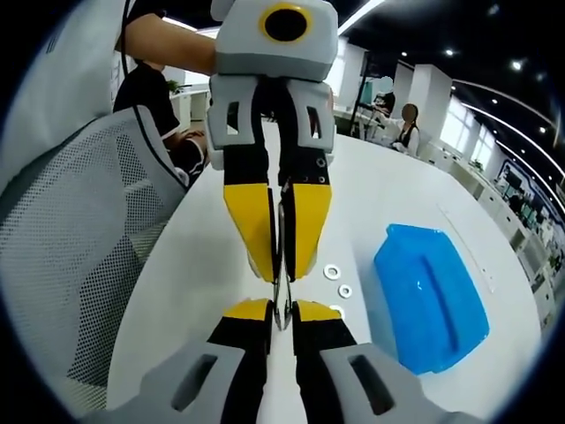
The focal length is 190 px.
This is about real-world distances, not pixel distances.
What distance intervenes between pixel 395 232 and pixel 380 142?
221.0cm

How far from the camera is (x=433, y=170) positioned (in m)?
0.686

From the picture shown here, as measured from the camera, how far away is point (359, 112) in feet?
6.057

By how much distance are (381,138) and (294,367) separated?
247.5cm

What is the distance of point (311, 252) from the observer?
0.289ft

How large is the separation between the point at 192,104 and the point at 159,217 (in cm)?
407.5

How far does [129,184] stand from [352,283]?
0.993 ft

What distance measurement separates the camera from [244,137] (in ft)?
0.291

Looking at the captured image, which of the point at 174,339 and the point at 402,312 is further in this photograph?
the point at 402,312

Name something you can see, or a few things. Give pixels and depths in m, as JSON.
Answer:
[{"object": "washers", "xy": [333, 271], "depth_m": 0.195}, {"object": "container", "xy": [433, 296], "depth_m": 0.171}]

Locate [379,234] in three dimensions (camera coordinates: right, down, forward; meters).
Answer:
(0.144, 0.027, 0.256)

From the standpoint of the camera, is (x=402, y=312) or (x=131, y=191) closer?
(x=402, y=312)

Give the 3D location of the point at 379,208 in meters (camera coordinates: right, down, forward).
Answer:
(0.173, -0.014, 0.310)

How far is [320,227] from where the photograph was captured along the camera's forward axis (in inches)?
3.55

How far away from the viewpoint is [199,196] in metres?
0.261

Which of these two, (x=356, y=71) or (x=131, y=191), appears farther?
(x=356, y=71)

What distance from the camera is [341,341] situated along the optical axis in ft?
0.202

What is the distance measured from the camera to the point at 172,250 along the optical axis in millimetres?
180
